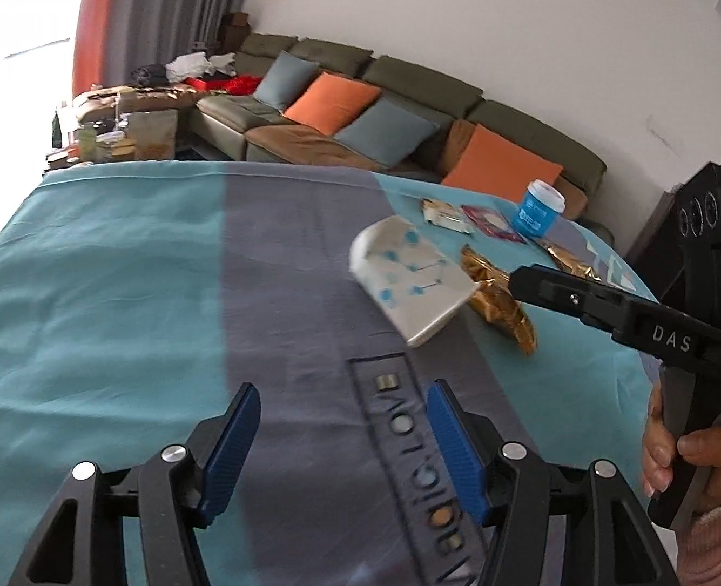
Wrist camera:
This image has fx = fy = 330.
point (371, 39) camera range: 168.7 centimeters
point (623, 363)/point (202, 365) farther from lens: point (623, 363)
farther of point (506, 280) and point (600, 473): point (506, 280)
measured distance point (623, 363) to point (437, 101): 154.7 centimeters
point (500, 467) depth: 6.9 centimeters
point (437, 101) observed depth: 141.9 centimeters
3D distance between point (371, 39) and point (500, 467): 233.4 centimeters
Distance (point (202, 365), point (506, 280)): 20.4 centimeters
